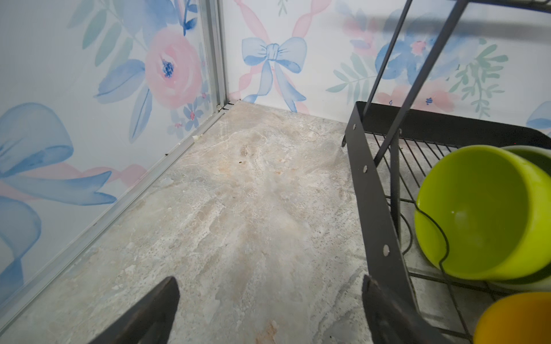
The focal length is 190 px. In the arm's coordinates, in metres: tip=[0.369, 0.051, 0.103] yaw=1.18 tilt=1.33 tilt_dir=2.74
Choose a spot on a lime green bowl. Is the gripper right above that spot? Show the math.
Lime green bowl: pixel (485, 192)
Going straight down, the gripper lands at: (264, 332)
Offset right in the picture ≈ 0.198 m
Offset up in the picture ≈ 0.086 m
Picture right, in the arm's axes = (cos(yaw), sin(yaw)) = (cos(1.18), sin(1.18)) = (0.381, 0.925)
Picture up, in the arm's axes = (-sin(yaw), cos(yaw)) = (-0.925, 0.381)
Move = offset right × picture right + offset up × picture up = 0.198 × (0.381, 0.925) + 0.086 × (-0.925, 0.381) = (-0.004, 0.216) m
Goal = tip + move = (0.369, 0.051) + (-0.004, 0.216) = (0.365, 0.267) m
Distance to move = √((-0.004)² + 0.216²) = 0.216 m
Lined up (within 0.02 m)? 0.216 ≥ 0.02, so no
